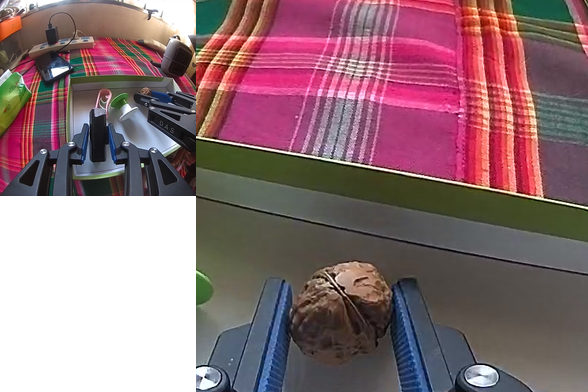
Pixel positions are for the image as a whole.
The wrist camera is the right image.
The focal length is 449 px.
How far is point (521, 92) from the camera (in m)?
0.183
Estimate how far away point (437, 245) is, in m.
0.138
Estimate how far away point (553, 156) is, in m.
0.161
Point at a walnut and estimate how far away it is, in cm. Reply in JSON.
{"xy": [340, 310], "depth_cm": 10.5}
